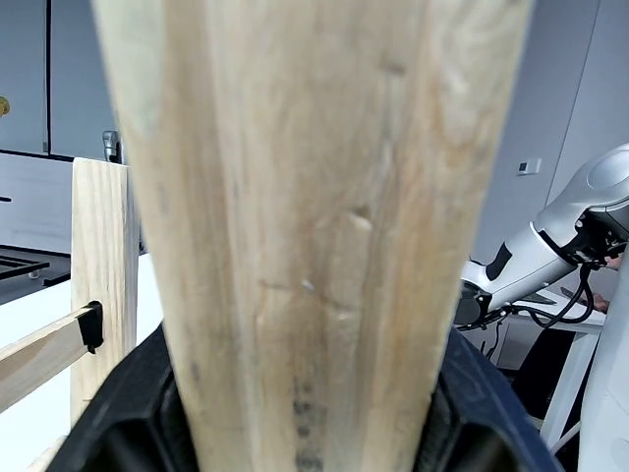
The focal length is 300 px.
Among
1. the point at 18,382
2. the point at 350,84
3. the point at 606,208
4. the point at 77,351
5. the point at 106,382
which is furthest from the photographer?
the point at 606,208

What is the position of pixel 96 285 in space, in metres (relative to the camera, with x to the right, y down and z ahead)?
(-0.145, 0.019, 0.200)

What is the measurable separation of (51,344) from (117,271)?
2.16 inches

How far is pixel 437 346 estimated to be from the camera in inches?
2.15

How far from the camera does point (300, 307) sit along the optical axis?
0.051 meters

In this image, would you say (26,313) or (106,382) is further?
(26,313)

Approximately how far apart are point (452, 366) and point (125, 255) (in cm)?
21.1

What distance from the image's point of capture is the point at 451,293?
5.2cm

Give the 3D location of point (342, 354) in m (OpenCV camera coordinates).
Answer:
(0.005, 0.018, 0.054)

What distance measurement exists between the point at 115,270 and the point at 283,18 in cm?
21.3

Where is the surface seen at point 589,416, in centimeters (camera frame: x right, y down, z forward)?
(21.8, 12.6, 23.3)

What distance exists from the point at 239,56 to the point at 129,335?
228 millimetres

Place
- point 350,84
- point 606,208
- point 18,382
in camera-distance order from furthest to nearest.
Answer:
point 606,208
point 18,382
point 350,84

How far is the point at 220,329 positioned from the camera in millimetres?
53

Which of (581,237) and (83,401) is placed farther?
(581,237)

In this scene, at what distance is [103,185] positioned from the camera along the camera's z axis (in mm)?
194

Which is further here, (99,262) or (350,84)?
(99,262)

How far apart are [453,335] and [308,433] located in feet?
0.128

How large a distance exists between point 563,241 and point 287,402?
356mm

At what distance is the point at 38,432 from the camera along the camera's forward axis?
25.5 cm

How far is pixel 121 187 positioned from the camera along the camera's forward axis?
0.195 m

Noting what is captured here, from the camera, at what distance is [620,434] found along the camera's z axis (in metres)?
0.205

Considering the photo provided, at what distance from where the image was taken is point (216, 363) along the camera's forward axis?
5.5cm
